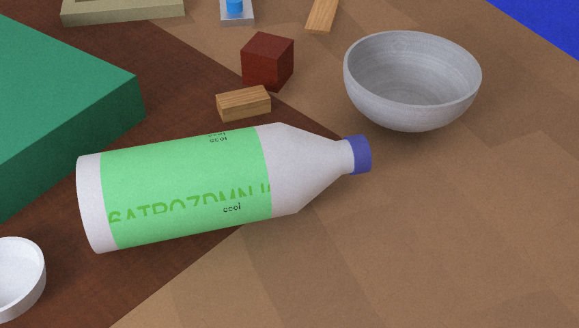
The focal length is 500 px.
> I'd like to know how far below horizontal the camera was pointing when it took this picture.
45°
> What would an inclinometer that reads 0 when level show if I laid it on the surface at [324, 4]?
0°
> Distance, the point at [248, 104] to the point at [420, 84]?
17.0 cm
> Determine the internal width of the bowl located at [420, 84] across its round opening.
11.2 cm
